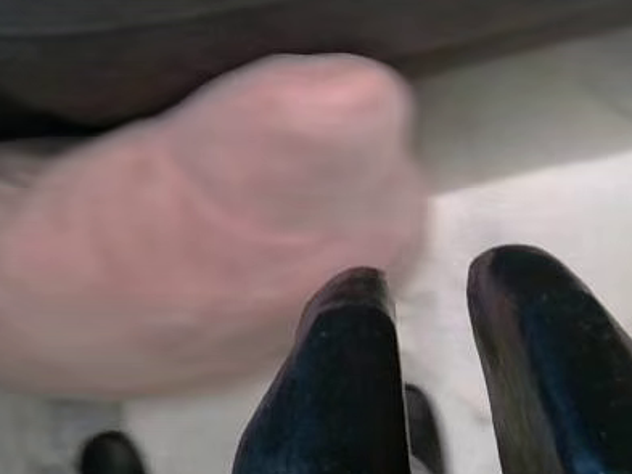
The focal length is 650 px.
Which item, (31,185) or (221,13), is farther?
(31,185)

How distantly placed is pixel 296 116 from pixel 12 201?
0.585ft

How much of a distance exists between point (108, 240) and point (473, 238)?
387 mm

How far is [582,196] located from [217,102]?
431 millimetres

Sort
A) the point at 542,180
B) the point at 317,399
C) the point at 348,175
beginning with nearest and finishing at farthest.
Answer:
the point at 317,399 < the point at 348,175 < the point at 542,180

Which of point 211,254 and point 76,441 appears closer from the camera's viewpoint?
point 211,254

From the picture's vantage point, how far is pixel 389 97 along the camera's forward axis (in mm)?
343

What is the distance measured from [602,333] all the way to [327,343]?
2.9cm

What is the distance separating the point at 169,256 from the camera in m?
0.366

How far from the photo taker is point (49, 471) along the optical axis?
26.33 inches

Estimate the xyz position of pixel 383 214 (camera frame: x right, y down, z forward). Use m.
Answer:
(0.042, -0.014, 0.403)

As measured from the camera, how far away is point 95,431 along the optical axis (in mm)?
663

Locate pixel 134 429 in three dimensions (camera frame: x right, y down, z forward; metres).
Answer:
(-0.181, 0.193, 0.656)

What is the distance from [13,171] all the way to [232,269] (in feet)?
0.467

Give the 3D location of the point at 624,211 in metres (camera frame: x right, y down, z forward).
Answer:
(0.302, -0.025, 0.622)

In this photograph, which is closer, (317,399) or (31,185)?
(317,399)

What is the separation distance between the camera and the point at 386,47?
13.14 inches

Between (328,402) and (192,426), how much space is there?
620 millimetres

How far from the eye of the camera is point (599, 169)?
2.073ft

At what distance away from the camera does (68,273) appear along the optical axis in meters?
0.370

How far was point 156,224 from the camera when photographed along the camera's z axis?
0.360 m

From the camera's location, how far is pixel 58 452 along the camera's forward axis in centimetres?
66.8

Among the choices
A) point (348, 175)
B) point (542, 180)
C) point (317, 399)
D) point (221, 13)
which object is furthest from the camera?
point (542, 180)
